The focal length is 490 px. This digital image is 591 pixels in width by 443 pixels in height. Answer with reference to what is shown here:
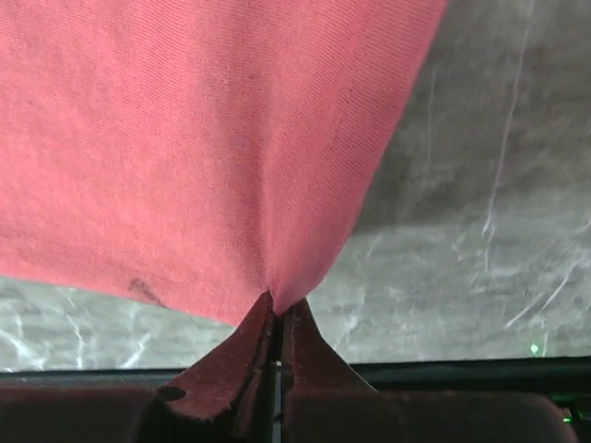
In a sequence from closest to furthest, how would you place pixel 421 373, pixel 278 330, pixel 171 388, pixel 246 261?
pixel 171 388 < pixel 278 330 < pixel 246 261 < pixel 421 373

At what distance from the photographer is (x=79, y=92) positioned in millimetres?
133

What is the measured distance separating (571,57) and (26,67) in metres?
0.14

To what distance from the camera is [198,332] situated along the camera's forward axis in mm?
205

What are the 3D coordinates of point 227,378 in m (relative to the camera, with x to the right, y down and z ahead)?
(-0.012, 0.027, 0.082)

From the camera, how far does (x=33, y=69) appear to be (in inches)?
5.07

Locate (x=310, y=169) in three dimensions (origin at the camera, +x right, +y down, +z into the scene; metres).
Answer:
(0.005, -0.015, 0.143)

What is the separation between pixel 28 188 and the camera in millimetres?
152

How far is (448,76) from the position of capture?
132mm

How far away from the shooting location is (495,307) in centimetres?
19.5

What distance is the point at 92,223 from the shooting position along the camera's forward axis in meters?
0.16

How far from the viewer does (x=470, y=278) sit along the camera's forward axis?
0.18 meters

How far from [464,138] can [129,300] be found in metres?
0.14

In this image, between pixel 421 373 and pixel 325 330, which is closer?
pixel 325 330

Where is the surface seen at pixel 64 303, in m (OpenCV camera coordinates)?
(-0.093, 0.033, 0.193)

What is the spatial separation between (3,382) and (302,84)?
0.21 m

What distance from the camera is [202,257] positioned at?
166mm

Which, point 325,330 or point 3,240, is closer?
point 3,240

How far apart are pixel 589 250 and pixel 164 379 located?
189mm

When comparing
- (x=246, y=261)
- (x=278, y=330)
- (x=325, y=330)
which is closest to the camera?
(x=278, y=330)

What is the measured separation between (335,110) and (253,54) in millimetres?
26

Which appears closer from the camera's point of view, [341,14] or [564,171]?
[341,14]
